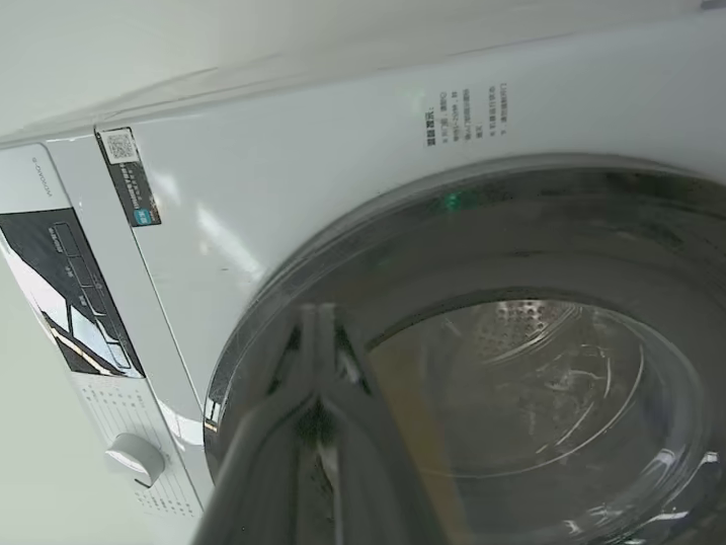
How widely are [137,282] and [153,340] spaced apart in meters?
0.054

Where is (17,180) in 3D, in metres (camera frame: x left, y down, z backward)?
(0.247, -0.066, -0.336)

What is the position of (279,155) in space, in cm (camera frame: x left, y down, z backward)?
(5.3, -7.4, -31.7)

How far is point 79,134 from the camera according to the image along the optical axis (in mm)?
314

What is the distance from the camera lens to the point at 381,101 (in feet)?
0.991

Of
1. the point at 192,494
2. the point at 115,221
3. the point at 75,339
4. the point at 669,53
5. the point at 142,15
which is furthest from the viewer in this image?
the point at 142,15

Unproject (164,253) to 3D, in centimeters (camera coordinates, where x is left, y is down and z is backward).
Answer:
(14.5, -1.4, -35.1)

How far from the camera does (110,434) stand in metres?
0.459

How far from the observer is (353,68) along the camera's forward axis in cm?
31.0

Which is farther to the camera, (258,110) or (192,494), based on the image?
(192,494)

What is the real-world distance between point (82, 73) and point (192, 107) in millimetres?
635

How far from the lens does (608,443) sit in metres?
0.488

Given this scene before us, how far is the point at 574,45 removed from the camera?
29.0 centimetres

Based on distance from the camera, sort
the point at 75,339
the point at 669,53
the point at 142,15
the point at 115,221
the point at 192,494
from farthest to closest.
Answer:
the point at 142,15 > the point at 192,494 > the point at 75,339 > the point at 115,221 > the point at 669,53

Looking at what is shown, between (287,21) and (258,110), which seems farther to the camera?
(287,21)

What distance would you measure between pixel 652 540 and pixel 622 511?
0.032m

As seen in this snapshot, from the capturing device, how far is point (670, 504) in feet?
1.475

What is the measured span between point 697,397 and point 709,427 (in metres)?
0.028

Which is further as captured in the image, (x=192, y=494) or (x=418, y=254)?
(x=192, y=494)

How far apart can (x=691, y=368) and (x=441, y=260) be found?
0.213 meters

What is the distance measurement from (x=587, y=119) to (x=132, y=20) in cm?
77.2

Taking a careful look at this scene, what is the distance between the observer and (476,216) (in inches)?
11.28

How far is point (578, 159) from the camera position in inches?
11.53
